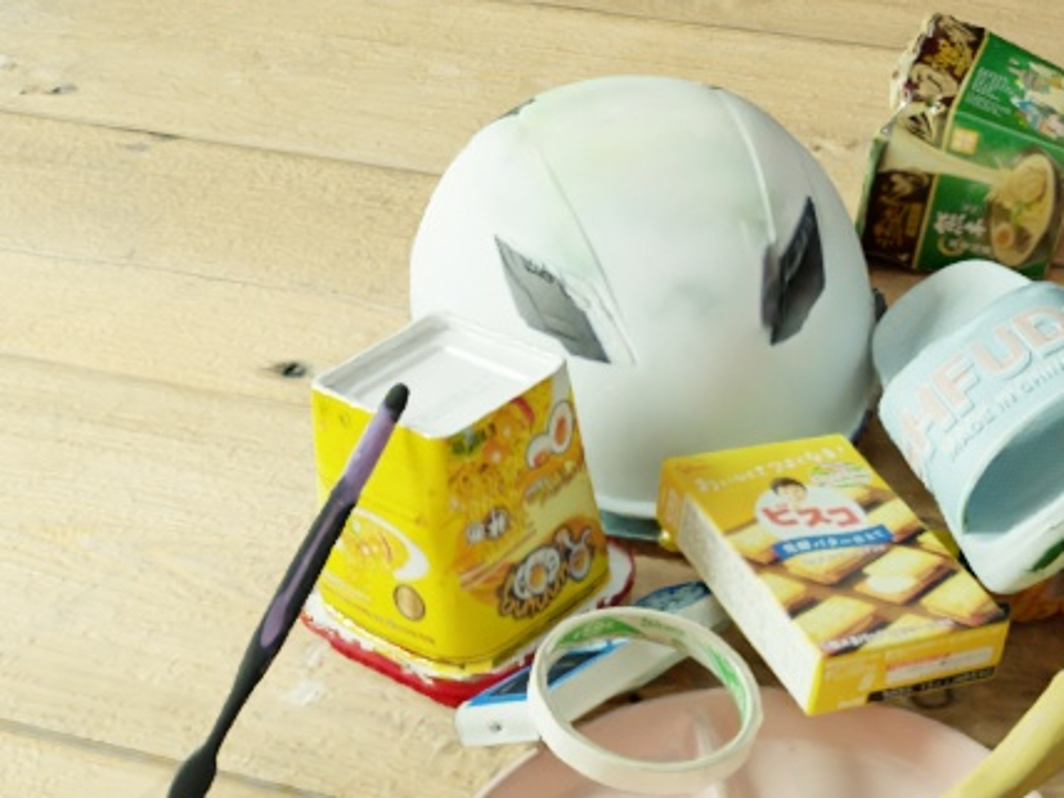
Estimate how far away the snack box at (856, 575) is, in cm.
90.9
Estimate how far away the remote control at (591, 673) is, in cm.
89.7
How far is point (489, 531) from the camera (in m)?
0.865
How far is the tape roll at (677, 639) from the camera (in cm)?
84.1
